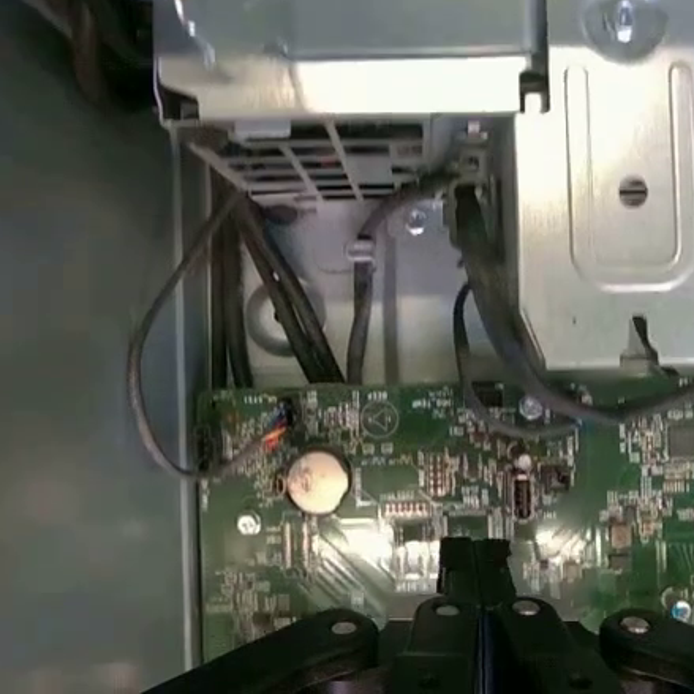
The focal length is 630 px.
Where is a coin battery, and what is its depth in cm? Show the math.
Pixel: (316, 479)
Endpoints: (302, 511), (331, 453)
Size in the image = √((331 − 302)² + (511 − 453)²) = 65 px
Physical size ≈ 2.1 cm
Distance from the camera = focal length × physical size / size in the image = 630 × 2.1 / 65 = 20.4 cm
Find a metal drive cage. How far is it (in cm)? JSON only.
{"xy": [633, 173], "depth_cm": 12.9}
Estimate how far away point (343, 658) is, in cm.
9.9
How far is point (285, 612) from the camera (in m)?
0.206
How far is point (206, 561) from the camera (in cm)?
20.5
